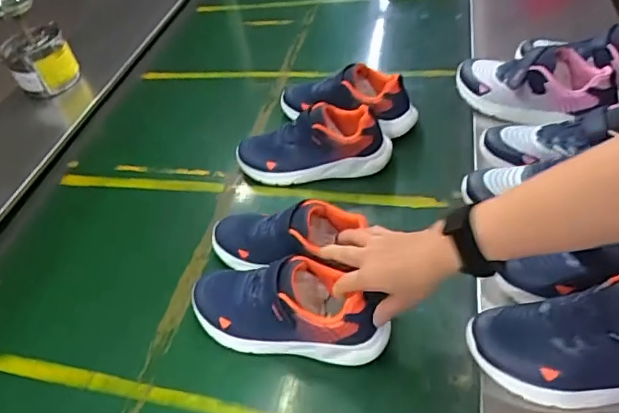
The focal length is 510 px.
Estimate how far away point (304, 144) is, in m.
0.786
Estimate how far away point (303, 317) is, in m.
0.570
